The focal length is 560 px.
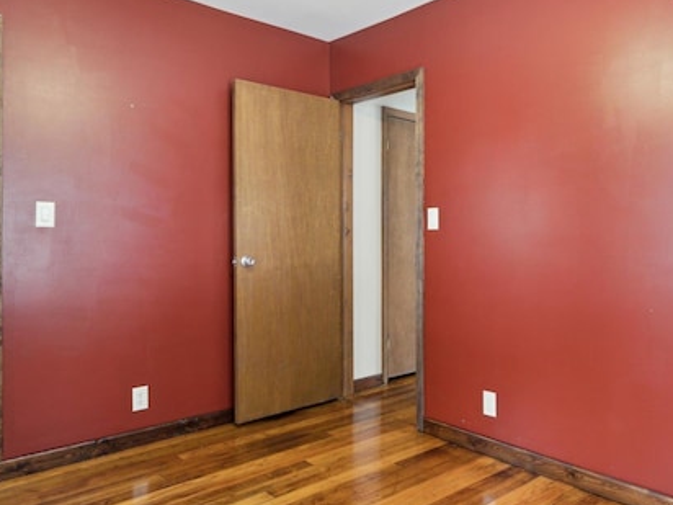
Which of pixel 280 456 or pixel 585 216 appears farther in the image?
pixel 280 456

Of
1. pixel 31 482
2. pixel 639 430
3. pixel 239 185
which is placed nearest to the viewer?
pixel 639 430

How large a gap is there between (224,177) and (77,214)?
841 mm

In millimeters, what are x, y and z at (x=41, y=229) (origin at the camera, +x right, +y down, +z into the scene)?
(-1424, -109, 2927)

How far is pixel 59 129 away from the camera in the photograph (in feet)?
9.74

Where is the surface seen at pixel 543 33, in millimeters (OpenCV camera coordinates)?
(986, -1044, 2564)

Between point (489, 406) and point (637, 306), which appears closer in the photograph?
point (637, 306)

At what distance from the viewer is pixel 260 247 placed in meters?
3.50

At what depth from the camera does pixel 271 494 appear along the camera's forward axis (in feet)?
8.14

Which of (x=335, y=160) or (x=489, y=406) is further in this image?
(x=335, y=160)

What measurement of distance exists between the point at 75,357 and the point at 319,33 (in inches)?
97.3

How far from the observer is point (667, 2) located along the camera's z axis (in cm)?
210

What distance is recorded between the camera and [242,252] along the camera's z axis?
3.43 metres

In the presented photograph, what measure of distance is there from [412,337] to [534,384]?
1.94m

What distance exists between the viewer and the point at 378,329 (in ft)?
13.9

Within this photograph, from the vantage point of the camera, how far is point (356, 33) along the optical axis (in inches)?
146

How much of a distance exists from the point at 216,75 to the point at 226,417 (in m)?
2.07

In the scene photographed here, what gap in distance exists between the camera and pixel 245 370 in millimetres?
3442

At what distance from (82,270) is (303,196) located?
1.33m

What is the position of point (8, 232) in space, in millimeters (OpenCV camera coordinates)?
(-1524, -90, 2840)

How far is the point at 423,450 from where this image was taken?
292 centimetres

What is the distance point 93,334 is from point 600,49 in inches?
112

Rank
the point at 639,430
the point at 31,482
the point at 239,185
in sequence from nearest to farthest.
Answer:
1. the point at 639,430
2. the point at 31,482
3. the point at 239,185
